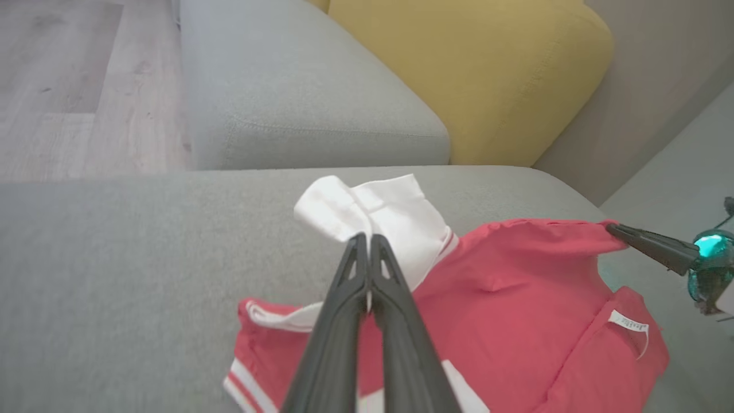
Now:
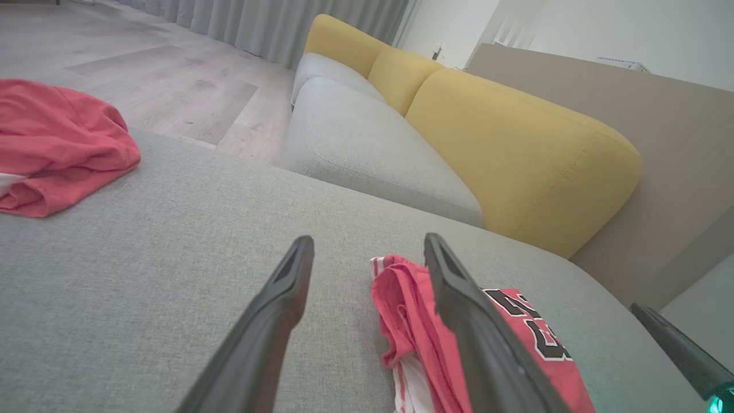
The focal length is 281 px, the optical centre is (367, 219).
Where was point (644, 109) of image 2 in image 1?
out of view
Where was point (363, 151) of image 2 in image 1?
[295, 93]
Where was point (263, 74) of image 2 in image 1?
out of view
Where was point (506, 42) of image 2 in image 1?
out of view
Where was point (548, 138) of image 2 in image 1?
[516, 28]
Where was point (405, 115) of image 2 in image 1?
[327, 10]
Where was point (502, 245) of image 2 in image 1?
[489, 190]
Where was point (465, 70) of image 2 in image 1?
out of view
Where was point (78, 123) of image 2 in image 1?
out of view
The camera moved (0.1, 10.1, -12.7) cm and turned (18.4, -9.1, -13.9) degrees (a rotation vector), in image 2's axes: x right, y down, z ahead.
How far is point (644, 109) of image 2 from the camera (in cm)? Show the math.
Same point in image 1: out of view, so can't triangulate
Depth by eye ≈ 80.6 cm
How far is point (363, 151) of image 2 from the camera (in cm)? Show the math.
Same point in image 1: (295, 93)
Lens distortion: small
Corrected for the turn = (295, 93) rotated by (-18.4, 9.1, 13.9) degrees = (364, 185)
Disparity in y = 185 - 151 = 34 px
Pixels from centre = 185 - 219 = -34 px
Depth = (focal length · move down - pixels from centre · move ahead) / disparity = (281 · 10.1 - (-34) · (-12.7)) / 34 = (2838.1 - 431.8) / 34 = 2406.3 / 34 = 70.8 cm
